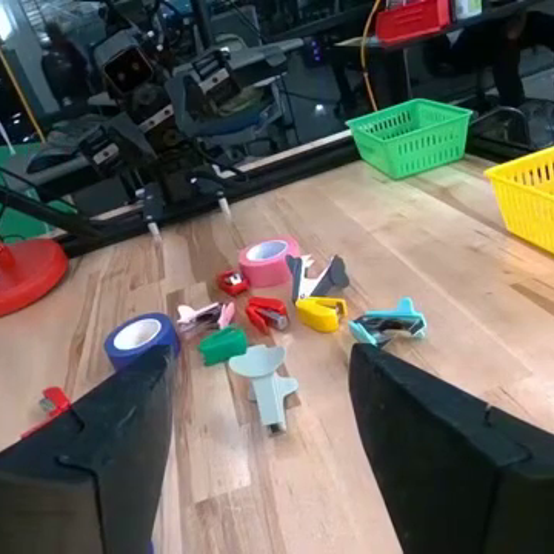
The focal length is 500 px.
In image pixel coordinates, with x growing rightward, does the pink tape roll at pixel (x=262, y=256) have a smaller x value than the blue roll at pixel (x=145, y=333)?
no

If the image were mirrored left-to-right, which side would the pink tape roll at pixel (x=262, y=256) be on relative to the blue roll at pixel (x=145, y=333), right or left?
left

